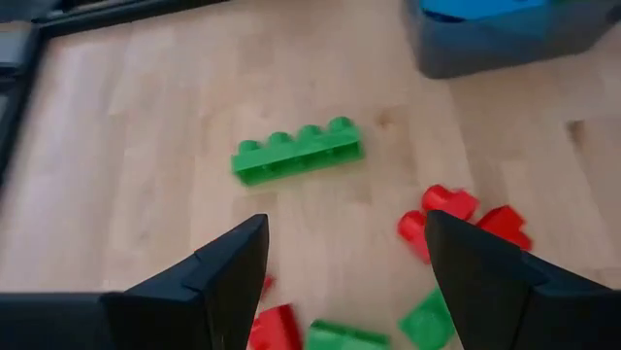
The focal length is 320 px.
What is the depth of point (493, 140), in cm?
29.9
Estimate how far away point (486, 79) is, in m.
0.32
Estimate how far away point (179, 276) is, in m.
0.07
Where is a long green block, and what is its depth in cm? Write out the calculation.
Position in the image: (295, 159)
Edge pixels: (231, 166), (360, 135)
Span in pixels = sqrt((360 - 231)^2 + (166 - 135)^2) = 133 px
Actual span ≈ 12.6 cm
Depth = focal length * actual span / span in pixels = 320 * 12.6 / 133 = 30.3 cm
